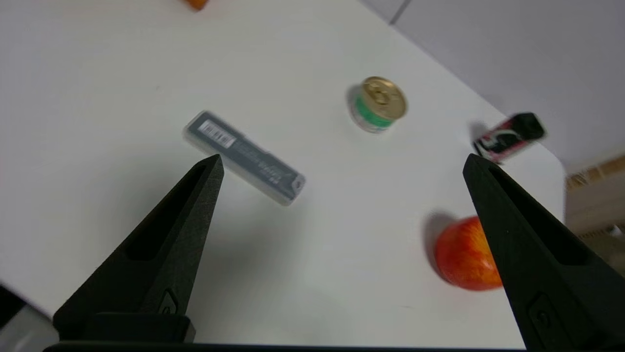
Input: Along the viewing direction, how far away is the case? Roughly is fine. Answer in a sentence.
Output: The distance from the camera to the case is 31 centimeters.
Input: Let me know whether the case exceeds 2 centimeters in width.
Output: Yep.
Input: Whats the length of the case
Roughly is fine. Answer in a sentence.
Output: Tip to tip, the case measures about 13 centimeters.
